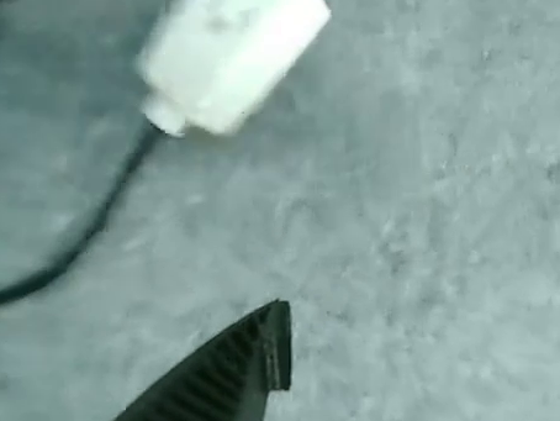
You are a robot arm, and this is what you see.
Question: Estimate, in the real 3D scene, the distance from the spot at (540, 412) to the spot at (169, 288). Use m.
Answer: 0.135 meters.

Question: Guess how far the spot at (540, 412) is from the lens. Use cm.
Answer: 18.8 centimeters.

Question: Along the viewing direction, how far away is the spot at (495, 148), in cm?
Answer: 17.0 centimeters.

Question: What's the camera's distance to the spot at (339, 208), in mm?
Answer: 177 millimeters.

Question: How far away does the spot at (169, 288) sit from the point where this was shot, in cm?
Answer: 18.7 centimeters.

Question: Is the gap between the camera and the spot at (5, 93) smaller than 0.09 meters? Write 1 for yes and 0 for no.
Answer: 0

